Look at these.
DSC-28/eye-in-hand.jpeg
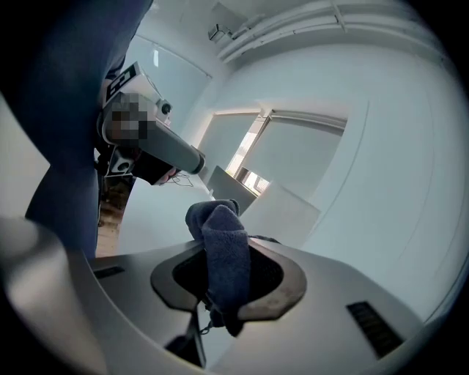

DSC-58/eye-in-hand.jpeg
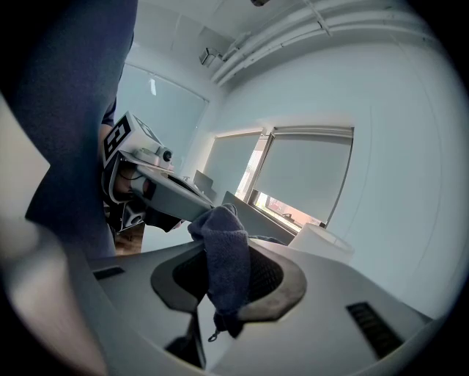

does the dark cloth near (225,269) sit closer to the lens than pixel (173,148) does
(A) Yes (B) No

(A)

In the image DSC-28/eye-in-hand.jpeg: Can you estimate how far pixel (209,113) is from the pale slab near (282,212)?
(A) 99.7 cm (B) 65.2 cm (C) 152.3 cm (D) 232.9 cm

(D)

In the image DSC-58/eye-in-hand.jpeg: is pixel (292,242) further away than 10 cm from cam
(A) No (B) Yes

(B)

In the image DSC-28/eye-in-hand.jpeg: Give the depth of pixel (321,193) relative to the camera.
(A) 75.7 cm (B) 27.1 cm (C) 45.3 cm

(C)

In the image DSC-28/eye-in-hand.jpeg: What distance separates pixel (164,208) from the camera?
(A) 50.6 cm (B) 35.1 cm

(A)

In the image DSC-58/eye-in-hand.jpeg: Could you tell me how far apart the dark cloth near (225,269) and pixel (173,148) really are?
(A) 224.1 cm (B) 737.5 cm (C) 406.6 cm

(A)

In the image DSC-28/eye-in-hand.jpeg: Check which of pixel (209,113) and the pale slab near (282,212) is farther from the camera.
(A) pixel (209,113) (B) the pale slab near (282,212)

(A)

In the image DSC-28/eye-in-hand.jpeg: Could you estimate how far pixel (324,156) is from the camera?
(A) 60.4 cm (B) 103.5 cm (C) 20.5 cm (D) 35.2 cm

(A)

